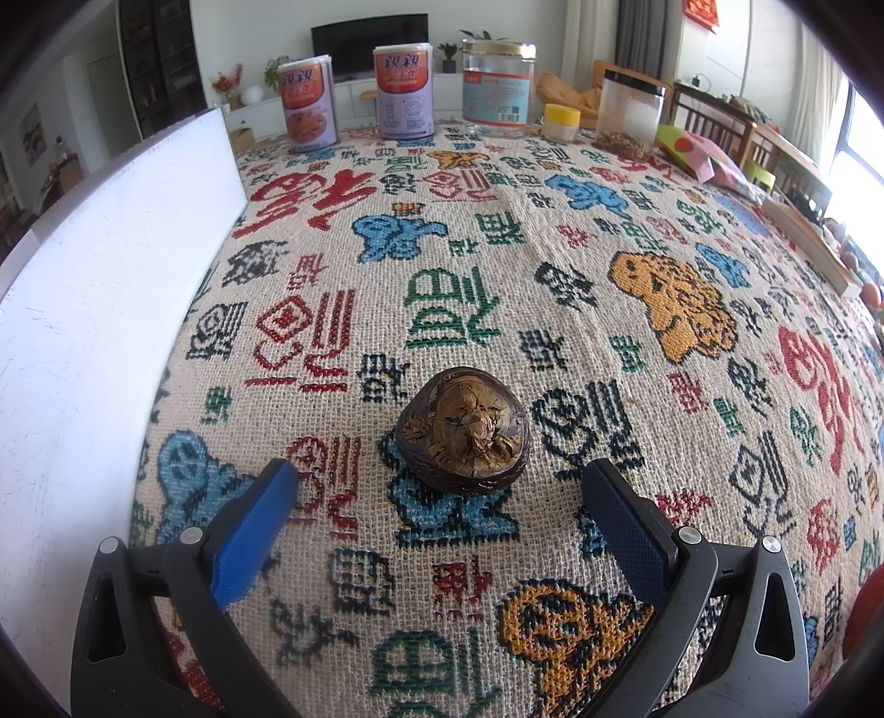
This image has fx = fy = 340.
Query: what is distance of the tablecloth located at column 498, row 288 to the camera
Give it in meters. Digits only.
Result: 0.17
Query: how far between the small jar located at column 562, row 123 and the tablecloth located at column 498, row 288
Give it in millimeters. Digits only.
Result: 325
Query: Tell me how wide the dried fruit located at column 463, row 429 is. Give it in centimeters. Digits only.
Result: 4
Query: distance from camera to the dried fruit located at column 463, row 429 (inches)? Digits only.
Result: 4
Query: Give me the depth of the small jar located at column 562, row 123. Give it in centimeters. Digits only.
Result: 32
